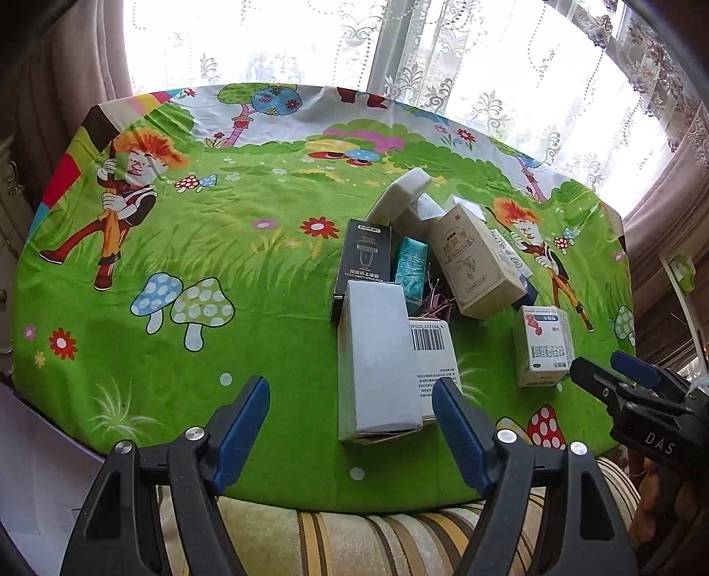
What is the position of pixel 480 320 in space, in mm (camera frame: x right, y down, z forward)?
(128, 14, 245)

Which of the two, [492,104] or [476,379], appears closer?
[476,379]

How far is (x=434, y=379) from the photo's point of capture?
16.3 centimetres

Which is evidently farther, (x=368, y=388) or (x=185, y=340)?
(x=185, y=340)

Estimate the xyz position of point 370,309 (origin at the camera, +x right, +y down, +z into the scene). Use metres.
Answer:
(0.012, 0.001, 0.152)

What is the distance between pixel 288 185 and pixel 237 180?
69 millimetres

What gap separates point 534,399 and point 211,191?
16.80 inches

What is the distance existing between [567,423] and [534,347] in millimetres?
111

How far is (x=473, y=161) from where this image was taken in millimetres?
438

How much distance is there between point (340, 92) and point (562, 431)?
639 millimetres

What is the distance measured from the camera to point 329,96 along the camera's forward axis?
417mm

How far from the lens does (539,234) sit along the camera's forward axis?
1.220ft

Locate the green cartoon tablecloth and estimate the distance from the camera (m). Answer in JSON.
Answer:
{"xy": [177, 248], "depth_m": 0.230}

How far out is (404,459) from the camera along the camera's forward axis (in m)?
0.169

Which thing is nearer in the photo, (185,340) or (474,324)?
(185,340)

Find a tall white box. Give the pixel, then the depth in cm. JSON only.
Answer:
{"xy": [377, 359], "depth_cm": 13.7}

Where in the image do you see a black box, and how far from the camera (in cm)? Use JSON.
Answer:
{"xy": [366, 257], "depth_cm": 20.9}

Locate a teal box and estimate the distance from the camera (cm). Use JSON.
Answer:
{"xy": [412, 266], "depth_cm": 22.2}

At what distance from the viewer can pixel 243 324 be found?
0.662 feet

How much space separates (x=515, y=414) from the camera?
0.198 m

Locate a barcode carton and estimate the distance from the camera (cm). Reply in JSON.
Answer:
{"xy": [437, 350], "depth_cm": 17.4}

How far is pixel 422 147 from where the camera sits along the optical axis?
425 mm

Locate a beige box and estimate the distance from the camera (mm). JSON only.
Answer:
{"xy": [479, 262], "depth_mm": 208}
